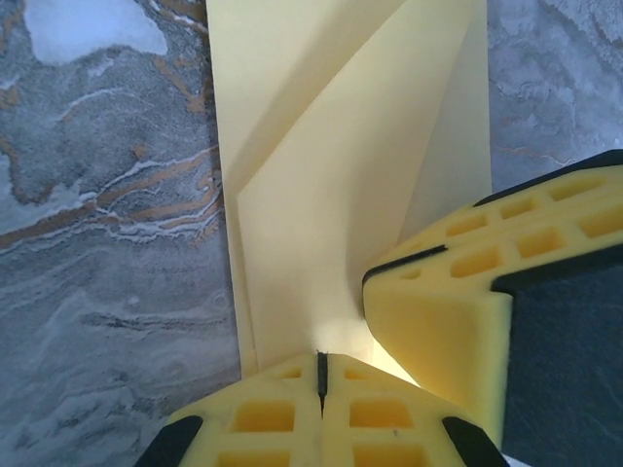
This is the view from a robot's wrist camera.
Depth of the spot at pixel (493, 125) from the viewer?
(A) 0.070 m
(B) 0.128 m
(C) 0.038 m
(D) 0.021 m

B

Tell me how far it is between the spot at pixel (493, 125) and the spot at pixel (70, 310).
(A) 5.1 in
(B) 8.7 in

A

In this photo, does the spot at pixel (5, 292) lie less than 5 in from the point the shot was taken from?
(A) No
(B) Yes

B

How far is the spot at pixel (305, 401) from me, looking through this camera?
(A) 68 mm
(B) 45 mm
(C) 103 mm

A

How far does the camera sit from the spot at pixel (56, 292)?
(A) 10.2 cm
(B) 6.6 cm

B

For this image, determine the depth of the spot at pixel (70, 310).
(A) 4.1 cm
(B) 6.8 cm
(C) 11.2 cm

B

